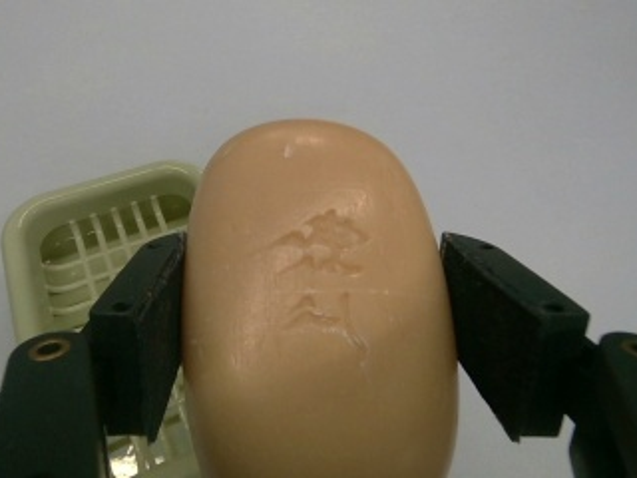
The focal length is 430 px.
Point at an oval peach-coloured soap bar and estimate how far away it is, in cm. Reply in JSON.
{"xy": [319, 355], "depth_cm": 7.3}
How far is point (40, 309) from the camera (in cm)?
15.4
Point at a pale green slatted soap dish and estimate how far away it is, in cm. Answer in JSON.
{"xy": [76, 232], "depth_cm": 18.3}
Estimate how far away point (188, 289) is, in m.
0.09
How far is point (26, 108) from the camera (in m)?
0.24
